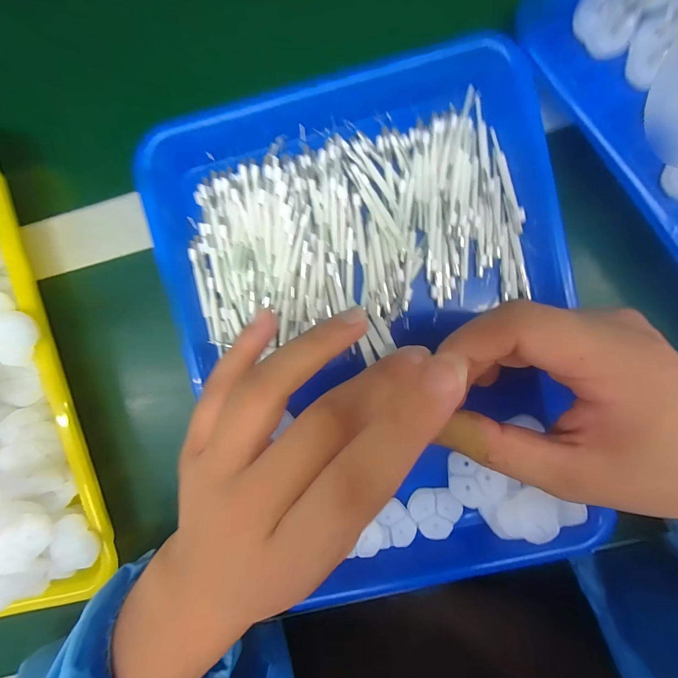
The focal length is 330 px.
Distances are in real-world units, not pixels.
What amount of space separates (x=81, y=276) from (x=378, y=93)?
250 mm

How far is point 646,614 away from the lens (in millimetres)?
217

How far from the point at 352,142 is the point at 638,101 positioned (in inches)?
7.37

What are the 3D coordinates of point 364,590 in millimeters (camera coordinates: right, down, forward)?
(19, 180, 235)

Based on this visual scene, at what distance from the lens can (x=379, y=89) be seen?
0.221 metres

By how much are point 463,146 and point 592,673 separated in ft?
1.182

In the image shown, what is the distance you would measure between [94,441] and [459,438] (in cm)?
26.7

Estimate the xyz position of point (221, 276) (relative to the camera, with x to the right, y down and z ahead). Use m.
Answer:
(-0.079, -0.042, 0.222)

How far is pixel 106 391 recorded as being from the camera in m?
0.256

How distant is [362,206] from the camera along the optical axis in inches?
8.62

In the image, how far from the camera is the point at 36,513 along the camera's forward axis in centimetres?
23.1

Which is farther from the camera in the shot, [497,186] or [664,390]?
[497,186]

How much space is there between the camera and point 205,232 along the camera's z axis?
0.218m

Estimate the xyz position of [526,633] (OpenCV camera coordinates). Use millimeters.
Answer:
(142, 222, 247)

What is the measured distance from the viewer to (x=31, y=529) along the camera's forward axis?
0.747ft

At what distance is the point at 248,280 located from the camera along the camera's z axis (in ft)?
0.732

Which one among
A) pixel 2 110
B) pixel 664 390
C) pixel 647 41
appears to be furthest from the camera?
pixel 2 110

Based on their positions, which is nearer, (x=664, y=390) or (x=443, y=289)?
(x=664, y=390)

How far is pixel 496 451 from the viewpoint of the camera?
0.139m

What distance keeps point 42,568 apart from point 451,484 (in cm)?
28.3

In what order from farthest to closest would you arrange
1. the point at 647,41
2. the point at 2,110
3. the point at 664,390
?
the point at 2,110 > the point at 647,41 > the point at 664,390

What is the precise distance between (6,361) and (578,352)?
325mm

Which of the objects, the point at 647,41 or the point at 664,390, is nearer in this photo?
the point at 664,390
